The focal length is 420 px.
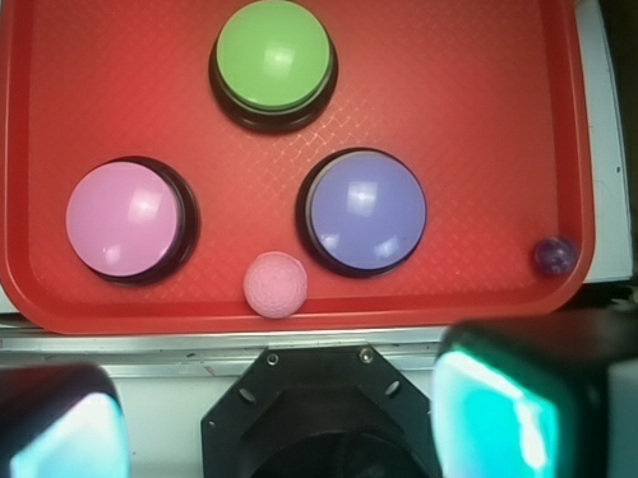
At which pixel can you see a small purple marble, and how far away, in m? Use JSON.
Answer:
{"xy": [551, 256], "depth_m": 0.290}

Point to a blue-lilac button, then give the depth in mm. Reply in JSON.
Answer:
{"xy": [361, 210], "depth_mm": 259}

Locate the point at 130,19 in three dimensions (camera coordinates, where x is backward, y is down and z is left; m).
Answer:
(-0.281, -0.156, 0.133)

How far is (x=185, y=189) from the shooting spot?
0.26 m

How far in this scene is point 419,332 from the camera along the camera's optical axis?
28.7 cm

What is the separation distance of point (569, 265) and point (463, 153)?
0.10 meters

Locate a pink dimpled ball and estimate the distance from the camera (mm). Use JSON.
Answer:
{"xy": [274, 283], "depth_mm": 258}

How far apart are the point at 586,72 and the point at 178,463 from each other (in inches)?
15.93

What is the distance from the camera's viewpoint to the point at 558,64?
303 mm

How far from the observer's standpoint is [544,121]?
12.06 inches

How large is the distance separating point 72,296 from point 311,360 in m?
0.17

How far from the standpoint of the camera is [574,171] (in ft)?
0.97

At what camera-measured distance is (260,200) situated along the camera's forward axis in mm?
284

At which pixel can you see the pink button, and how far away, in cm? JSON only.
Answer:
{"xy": [125, 218], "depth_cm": 24.2}

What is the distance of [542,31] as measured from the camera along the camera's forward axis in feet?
1.01

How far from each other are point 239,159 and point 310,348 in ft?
0.44

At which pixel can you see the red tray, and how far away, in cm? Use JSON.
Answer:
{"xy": [470, 115], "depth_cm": 30.1}

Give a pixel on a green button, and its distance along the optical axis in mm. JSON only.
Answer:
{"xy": [272, 56], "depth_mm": 255}

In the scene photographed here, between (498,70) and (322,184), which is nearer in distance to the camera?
(322,184)

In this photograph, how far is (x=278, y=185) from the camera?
0.29 meters

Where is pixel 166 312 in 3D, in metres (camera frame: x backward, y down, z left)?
(-0.271, 0.049, 0.100)
